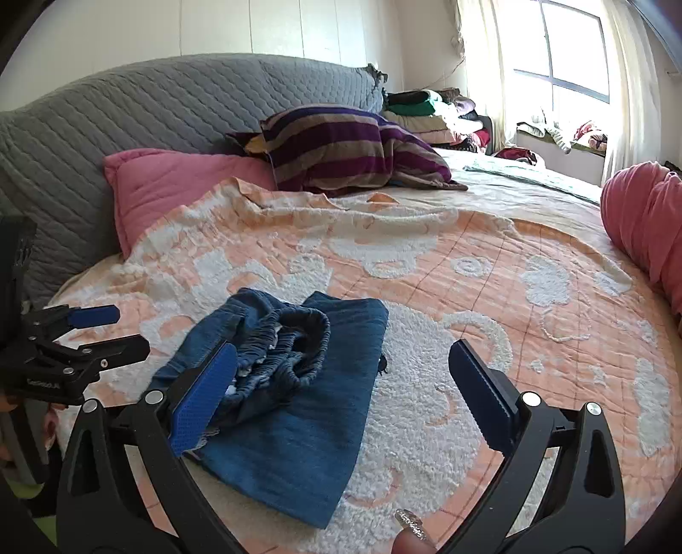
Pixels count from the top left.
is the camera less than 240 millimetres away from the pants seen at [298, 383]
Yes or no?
yes
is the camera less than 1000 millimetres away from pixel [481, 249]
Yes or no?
yes
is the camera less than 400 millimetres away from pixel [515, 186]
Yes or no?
no
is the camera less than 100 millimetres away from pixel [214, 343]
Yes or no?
no
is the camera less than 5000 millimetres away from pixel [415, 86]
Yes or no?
yes
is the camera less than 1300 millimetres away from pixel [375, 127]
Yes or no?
yes
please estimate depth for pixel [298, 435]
173 millimetres
